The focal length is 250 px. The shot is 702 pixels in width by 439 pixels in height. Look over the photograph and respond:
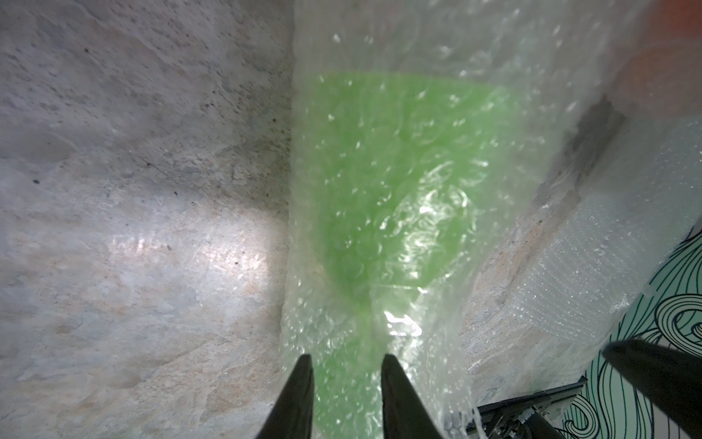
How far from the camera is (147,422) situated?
0.518 feet

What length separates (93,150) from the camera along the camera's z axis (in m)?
0.101

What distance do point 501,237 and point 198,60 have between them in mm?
264

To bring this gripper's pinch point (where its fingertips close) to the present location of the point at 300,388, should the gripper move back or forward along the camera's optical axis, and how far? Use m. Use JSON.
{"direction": "back", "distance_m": 0.020}

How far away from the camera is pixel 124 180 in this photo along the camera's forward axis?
0.109 metres

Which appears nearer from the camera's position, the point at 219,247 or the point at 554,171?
the point at 219,247

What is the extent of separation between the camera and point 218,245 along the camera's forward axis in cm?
13.5

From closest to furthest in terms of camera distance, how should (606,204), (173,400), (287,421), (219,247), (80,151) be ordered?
(287,421) < (80,151) < (219,247) < (173,400) < (606,204)

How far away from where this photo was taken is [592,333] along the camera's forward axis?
482mm

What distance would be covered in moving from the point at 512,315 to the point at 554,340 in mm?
185

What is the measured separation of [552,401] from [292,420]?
2.401ft

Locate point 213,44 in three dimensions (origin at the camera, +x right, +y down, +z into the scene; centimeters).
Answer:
(-5.6, -7.2, 10.5)

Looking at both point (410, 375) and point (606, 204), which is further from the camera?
point (606, 204)

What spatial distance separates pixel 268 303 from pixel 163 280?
60 mm

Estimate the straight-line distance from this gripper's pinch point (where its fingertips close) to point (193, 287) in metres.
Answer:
0.097

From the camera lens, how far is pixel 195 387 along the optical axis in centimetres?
16.2

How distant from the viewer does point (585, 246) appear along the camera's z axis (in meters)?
0.318

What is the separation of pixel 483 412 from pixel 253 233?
0.471 meters

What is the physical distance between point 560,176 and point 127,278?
34.9 centimetres

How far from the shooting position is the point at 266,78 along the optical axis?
117 mm

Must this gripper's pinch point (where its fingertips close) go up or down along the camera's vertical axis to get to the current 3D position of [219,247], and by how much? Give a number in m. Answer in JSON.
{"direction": "up", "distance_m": 0.038}

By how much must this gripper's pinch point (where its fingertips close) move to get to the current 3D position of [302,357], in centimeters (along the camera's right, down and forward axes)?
(-1.6, -0.5, -0.5)

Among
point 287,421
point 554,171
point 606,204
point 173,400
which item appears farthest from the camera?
point 606,204

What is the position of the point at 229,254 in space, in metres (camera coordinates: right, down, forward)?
(-0.066, 0.016, 0.140)

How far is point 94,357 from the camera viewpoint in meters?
0.130

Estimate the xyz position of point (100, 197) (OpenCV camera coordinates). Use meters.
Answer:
(-0.108, -0.011, 0.108)

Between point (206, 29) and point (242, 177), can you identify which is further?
point (242, 177)
